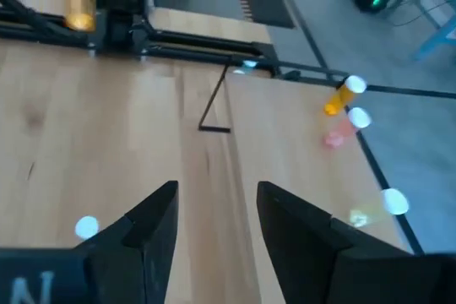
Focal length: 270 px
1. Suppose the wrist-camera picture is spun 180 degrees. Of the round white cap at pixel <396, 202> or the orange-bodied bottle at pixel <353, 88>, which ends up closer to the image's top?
the round white cap
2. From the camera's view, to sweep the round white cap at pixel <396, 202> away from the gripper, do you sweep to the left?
no
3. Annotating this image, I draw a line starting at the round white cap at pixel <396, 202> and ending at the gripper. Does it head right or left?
left
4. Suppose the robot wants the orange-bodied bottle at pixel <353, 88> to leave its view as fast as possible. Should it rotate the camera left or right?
left
